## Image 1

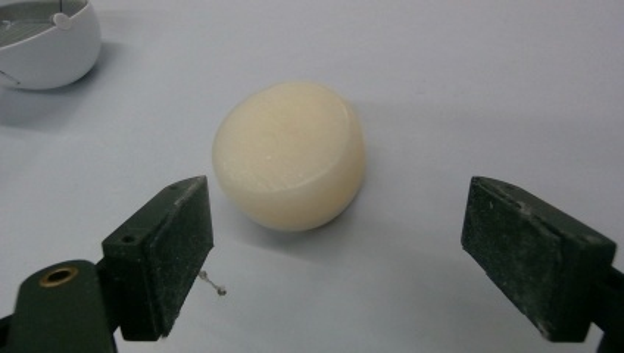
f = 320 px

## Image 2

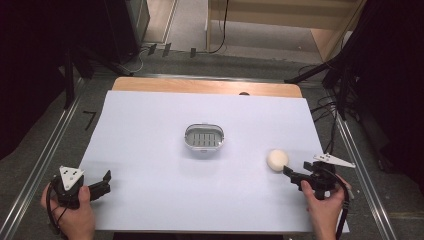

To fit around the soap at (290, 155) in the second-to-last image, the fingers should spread 6.2 cm.
